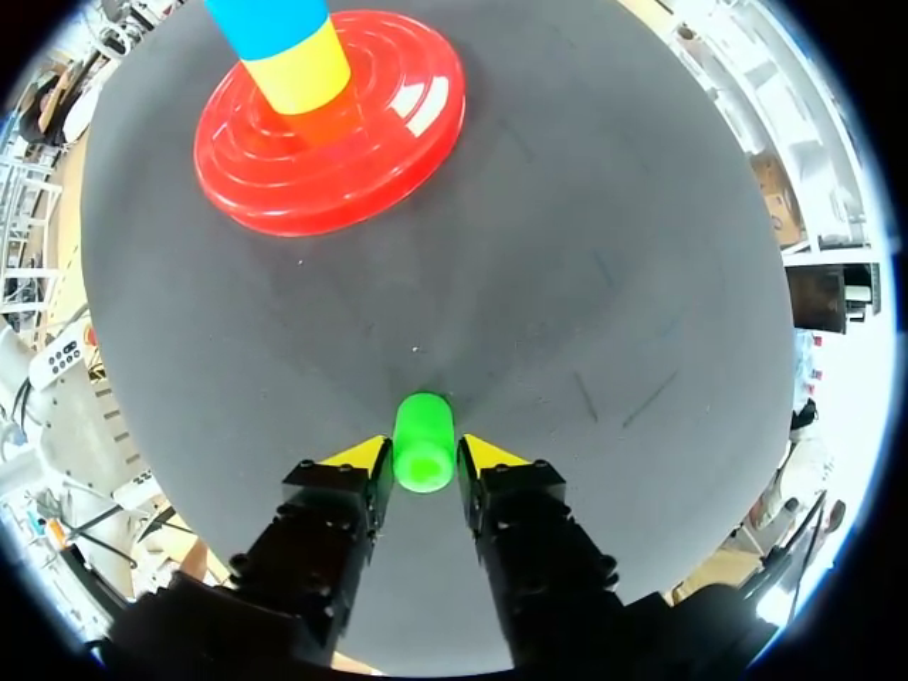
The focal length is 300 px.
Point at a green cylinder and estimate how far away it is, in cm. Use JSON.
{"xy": [423, 440], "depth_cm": 9.9}
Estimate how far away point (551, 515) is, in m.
0.07
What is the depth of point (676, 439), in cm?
16.3
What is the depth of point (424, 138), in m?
0.12
